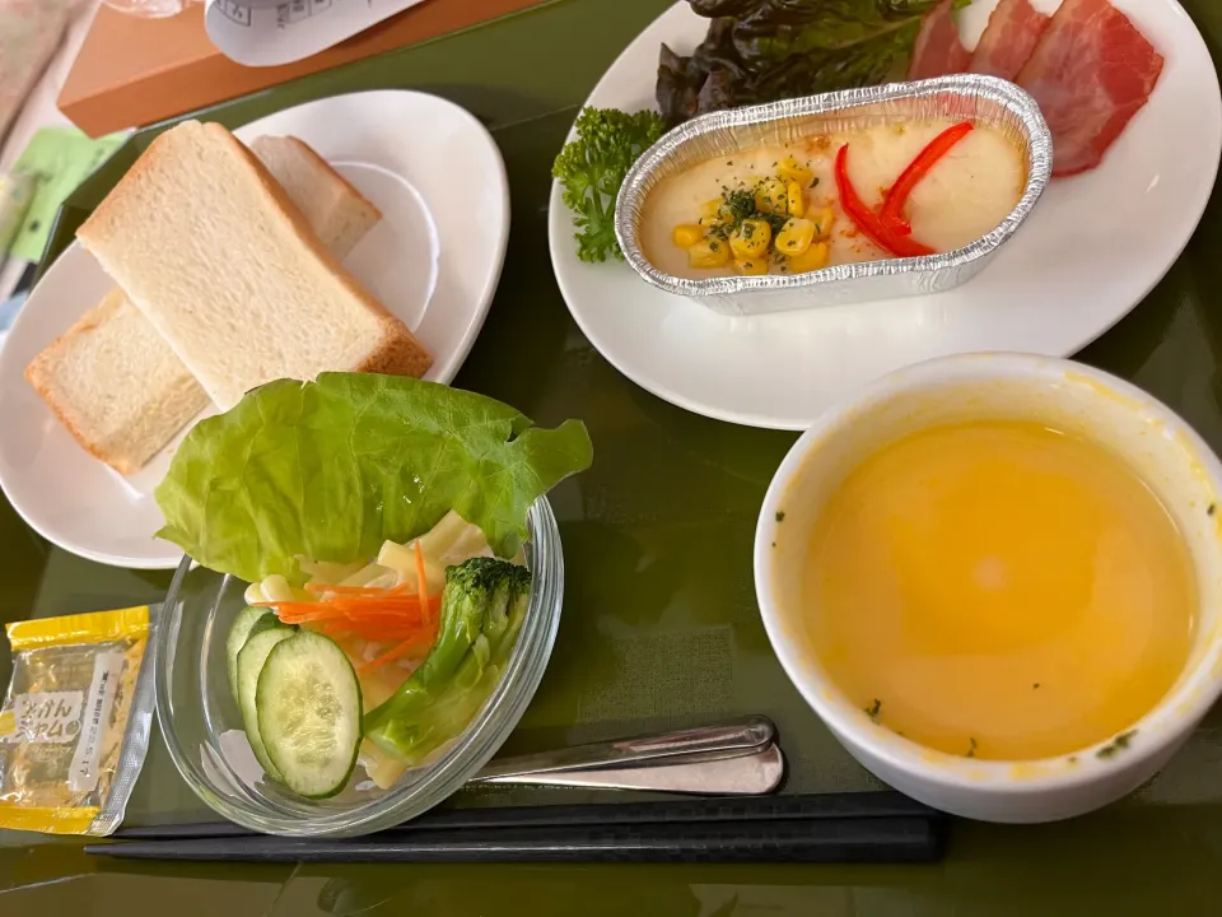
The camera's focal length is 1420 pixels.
[INFO] depth at the glass salad bowl at (360, 800): 36.4 centimetres
[INFO] true width of the glass salad bowl at (360, 800): 10.0 centimetres
[INFO] the broccoli floret at (456, 657) long side: 5.5 centimetres
[INFO] real-world larger the black chopstick at (588, 842)/the shredded carrot at (368, 611): the black chopstick
